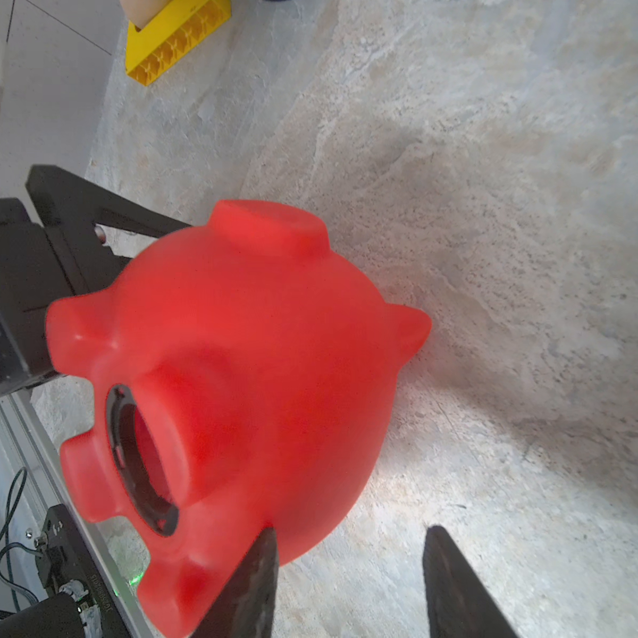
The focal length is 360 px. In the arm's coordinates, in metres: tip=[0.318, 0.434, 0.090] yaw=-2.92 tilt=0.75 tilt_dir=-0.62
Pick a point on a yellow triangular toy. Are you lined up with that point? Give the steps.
Yellow triangular toy: at (176, 38)
Where the gripper would land if it went straight down: (440, 474)
Gap right in the picture ≈ -0.171 m
Gap up in the picture ≈ 0.251 m
Picture right, in the arm's axes = (cos(yaw), sin(yaw)) = (cos(-2.92), sin(-2.92)) = (-0.976, -0.220)
Picture up, in the arm's axes = (-sin(yaw), cos(yaw)) = (0.220, -0.976)
Move = gap right × picture right + gap up × picture up = -0.171 × (-0.976, -0.220) + 0.251 × (0.220, -0.976) = (0.222, -0.207) m
Goal = tip + move = (0.318, 0.434) + (0.222, -0.207) = (0.540, 0.227) m
Distance to move = √(0.222² + (-0.207)²) = 0.304 m
Lined up (within 0.02 m)? 0.304 ≥ 0.02, so no
